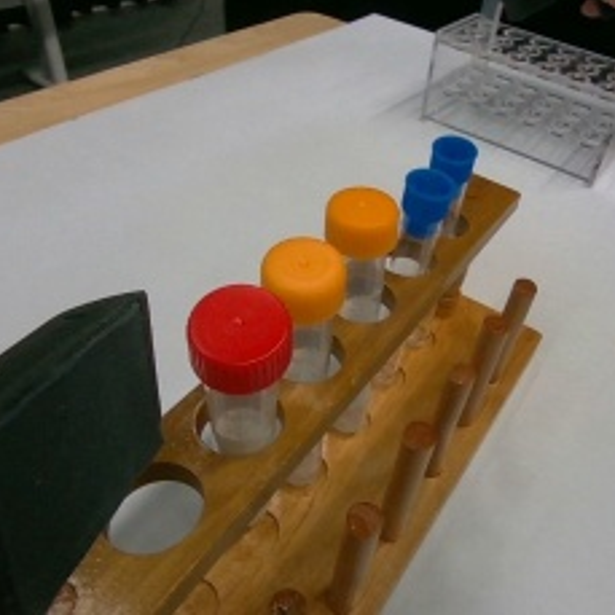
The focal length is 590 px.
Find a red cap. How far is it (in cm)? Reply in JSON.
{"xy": [237, 328], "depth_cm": 11.8}
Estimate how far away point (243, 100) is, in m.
0.484
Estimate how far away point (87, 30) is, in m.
2.119
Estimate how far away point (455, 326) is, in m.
0.294
